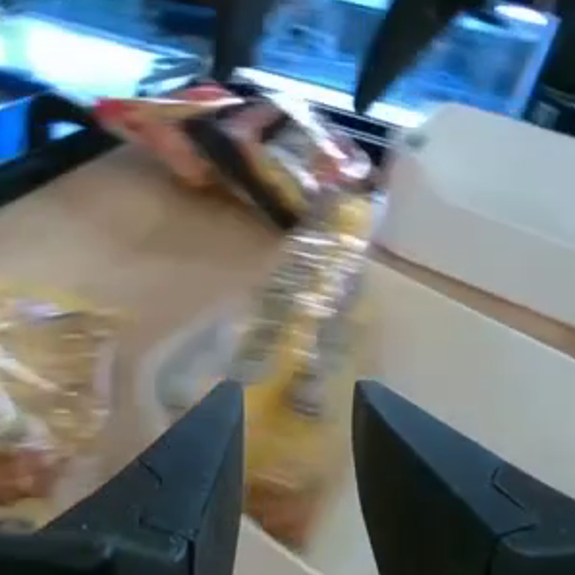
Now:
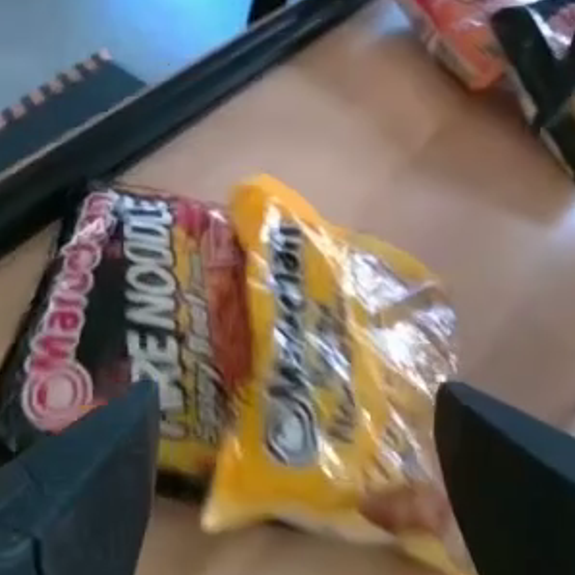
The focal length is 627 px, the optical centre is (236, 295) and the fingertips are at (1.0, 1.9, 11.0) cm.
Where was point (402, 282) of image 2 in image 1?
[51, 311]
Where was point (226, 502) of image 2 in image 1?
out of view
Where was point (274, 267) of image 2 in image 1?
out of view
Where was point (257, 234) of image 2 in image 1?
out of view
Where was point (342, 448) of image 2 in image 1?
out of view
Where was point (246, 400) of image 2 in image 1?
out of view
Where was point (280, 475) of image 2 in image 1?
out of view
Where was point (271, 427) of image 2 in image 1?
out of view
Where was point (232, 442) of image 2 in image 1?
out of view
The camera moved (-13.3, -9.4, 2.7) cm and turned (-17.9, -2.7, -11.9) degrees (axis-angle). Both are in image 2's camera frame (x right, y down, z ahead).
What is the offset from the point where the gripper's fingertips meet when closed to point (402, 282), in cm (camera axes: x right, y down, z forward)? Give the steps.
Match in image 1: (51, 311)
Lens distortion: small
Without the rotation = (51, 311) rotated by (17.9, 2.7, 11.9) degrees = (96, 75)
Disparity in x = 96 - 402 = -306 px
Pixels from centre = 96 - 236 = -140 px
Depth = (focal length * move right - pixels from centre * move ahead) / disparity = (627 * (-13.3) - (-140) * 2.7) / (-306) = (-8339.1 - (-378)) / (-306) = -7961.1 / (-306) = 26.0 cm
Right of the camera = (x - centre x) * depth / focal length = (402 - 236) * 26.0 / 627 = 6.9 cm
Down from the camera = (y - centre y) * depth / focal length = (282 - 295) * 26.0 / 627 = -0.5 cm
From the fingertips = (right, down, depth) - fingertips = (6.9, -0.5, 26.0) - (1.0, 1.9, 11.0) = (5.9, -2.4, 15.0) cm
Between the fingers? no
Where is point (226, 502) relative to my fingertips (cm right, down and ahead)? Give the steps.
Match in image 1: out of view, so can't triangulate
Depth by eye ~ 18.0 cm
Right of the camera = (x - centre x) * depth / focal length = (226 - 236) * 18.0 / 627 = -0.3 cm
Down from the camera = (y - centre y) * depth / focal length = (502 - 295) * 18.0 / 627 = 5.9 cm
From the fingertips = (right, down, depth) - fingertips = (-0.3, 5.9, 18.0) - (1.0, 1.9, 11.0) = (-1.3, 4.0, 7.0) cm
Between the fingers? no
